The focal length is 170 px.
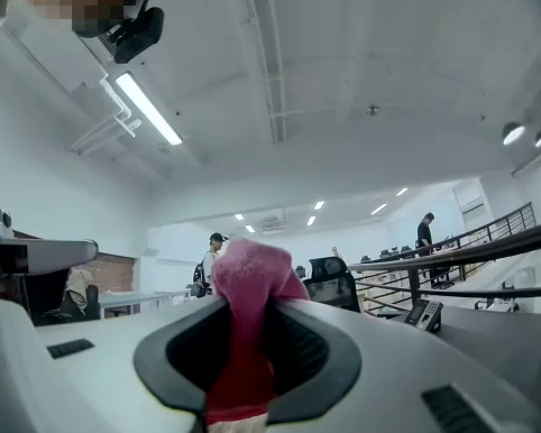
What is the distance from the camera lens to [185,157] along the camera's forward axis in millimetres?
3007

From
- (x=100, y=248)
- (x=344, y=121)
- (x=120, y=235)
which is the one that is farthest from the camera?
(x=344, y=121)

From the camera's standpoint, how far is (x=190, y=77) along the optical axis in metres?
1.671

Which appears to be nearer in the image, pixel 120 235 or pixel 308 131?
pixel 120 235

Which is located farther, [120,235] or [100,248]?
[120,235]

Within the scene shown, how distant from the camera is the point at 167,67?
56.54 inches

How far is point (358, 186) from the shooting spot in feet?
9.361

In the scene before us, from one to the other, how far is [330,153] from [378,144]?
3.471 feet

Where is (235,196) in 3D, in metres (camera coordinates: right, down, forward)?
(-0.631, -0.354, 2.966)

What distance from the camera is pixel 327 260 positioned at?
4.421 feet

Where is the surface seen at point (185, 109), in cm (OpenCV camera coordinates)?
(-125.6, -164.0, 209.9)

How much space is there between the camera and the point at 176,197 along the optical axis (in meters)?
3.056

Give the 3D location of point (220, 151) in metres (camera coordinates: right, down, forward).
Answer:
(-0.998, -1.318, 3.193)

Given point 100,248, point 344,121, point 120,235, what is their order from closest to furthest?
1. point 100,248
2. point 120,235
3. point 344,121

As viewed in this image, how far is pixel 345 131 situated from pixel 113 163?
448.2 cm

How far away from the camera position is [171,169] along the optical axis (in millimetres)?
3204

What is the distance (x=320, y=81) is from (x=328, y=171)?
1504 millimetres

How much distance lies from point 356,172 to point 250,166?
1.948 meters

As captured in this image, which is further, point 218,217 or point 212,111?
point 218,217

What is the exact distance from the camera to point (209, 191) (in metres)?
3.032

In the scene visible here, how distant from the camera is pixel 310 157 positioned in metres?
3.018

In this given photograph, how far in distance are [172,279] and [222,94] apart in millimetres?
4251

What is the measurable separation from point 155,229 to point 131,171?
1.322 meters
